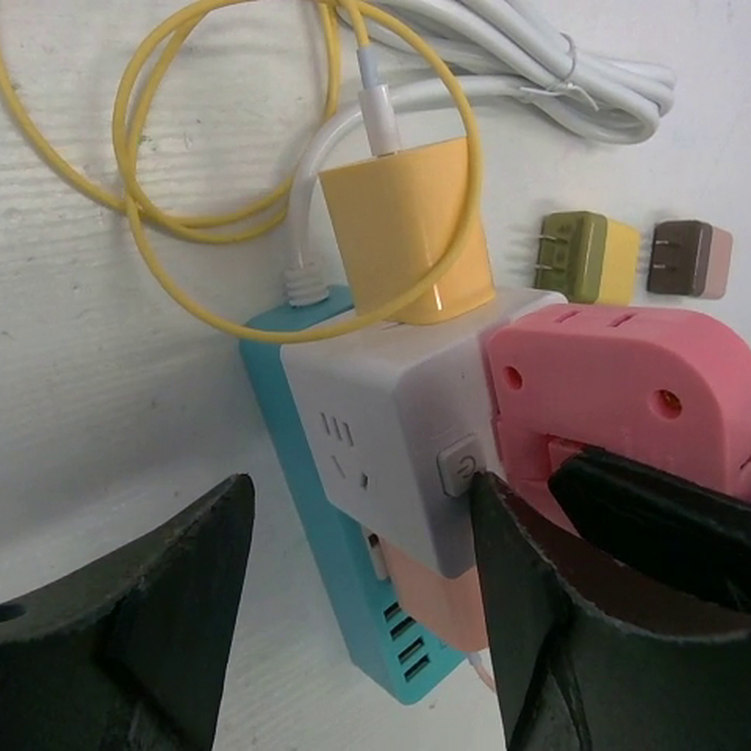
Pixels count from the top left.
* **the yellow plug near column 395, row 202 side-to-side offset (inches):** 0.3 right
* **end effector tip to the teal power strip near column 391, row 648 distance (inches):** 3.7
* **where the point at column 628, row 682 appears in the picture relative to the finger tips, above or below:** below
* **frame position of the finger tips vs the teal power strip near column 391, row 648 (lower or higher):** higher
